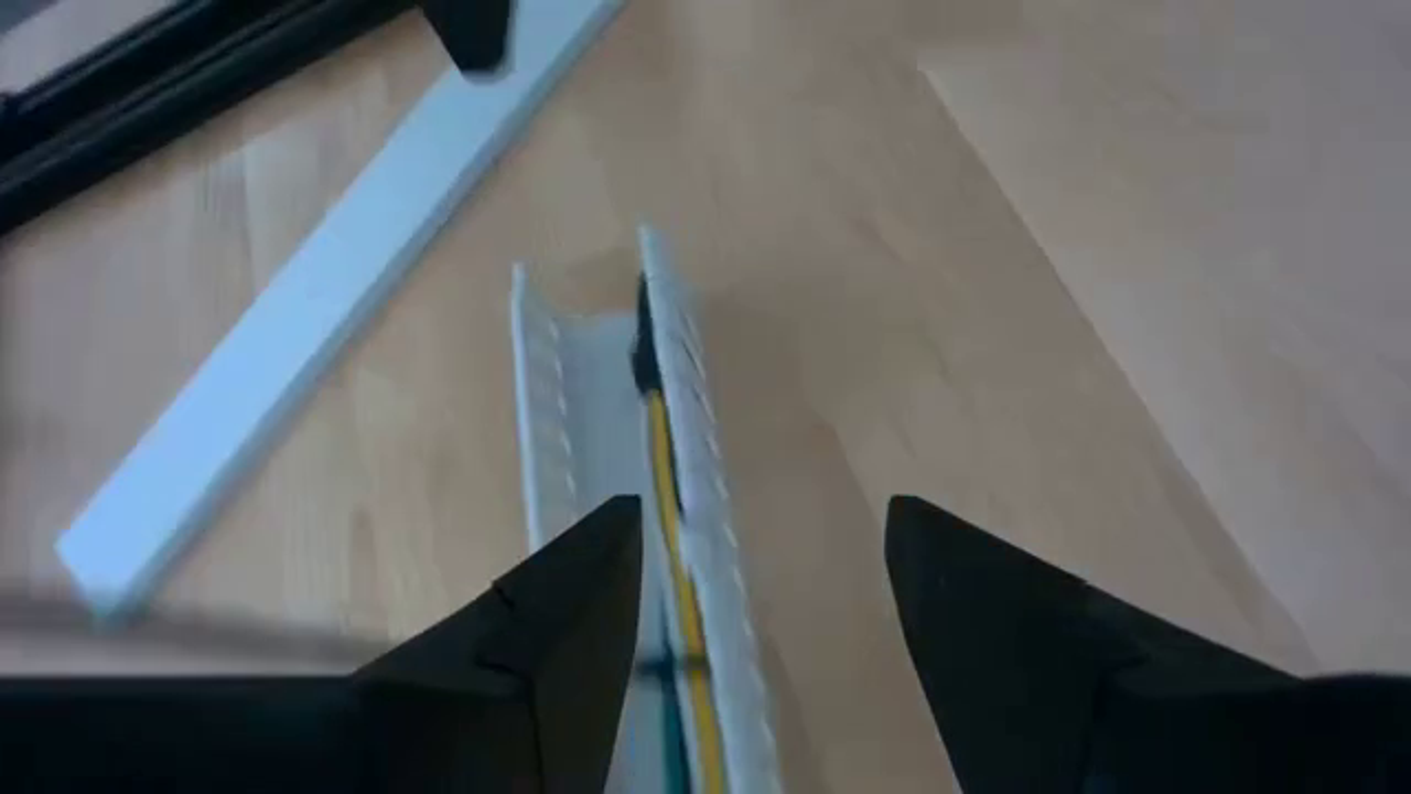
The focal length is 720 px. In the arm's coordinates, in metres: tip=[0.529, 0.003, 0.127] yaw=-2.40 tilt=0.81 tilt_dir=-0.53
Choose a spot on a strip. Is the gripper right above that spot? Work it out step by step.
Strip: pixel (155, 503)
Going straight down, the gripper lands at: (864, 619)
Offset right in the image ≈ -0.281 m
Offset up in the image ≈ 0.055 m
Image right, in the arm's axes = (cos(yaw), sin(yaw)) = (cos(-2.40), sin(-2.40)) = (-0.737, -0.675)
Image up, in the arm's axes = (-sin(yaw), cos(yaw)) = (0.675, -0.737)
Move = offset right × image right + offset up × image up = -0.281 × (-0.737, -0.675) + 0.055 × (0.675, -0.737) = (0.244, 0.149) m
Target = tip + move = (0.529, 0.003) + (0.244, 0.149) = (0.773, 0.152) m
Length of the move = √(0.244² + 0.149²) = 0.286 m
Lined up (within 0.02 m)? 0.286 ≥ 0.02, so no
